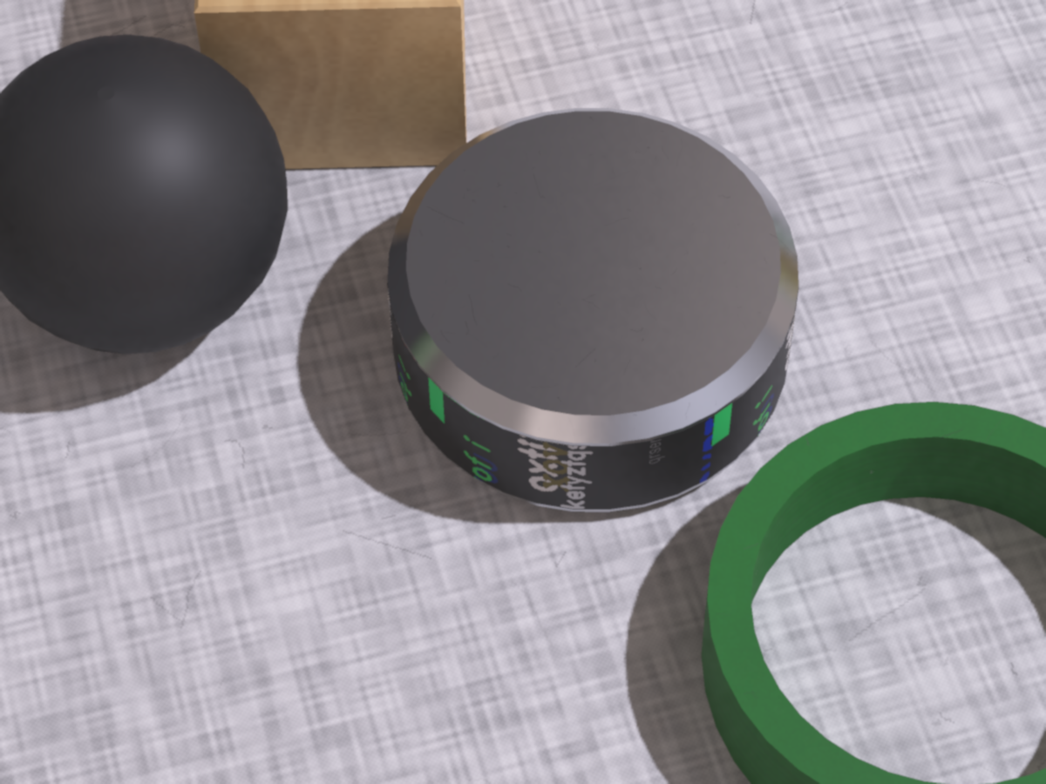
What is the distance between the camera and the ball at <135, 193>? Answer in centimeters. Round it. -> 52
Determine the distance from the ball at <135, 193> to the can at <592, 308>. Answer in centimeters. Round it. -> 9
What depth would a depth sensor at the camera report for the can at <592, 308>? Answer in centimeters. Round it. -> 54
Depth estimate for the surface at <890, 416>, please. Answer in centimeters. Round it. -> 54
